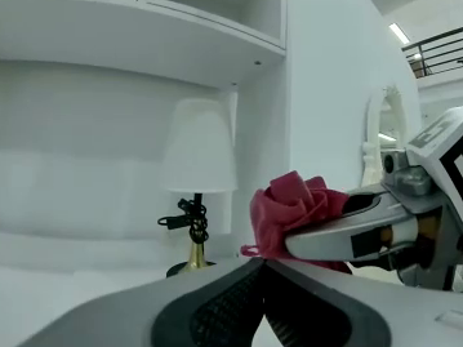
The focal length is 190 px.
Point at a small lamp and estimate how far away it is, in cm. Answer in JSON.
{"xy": [197, 165], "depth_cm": 31.7}
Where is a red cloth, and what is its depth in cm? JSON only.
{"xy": [294, 201], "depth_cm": 16.2}
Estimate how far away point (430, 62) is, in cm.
268.9
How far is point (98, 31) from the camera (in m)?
0.24
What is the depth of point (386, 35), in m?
1.19
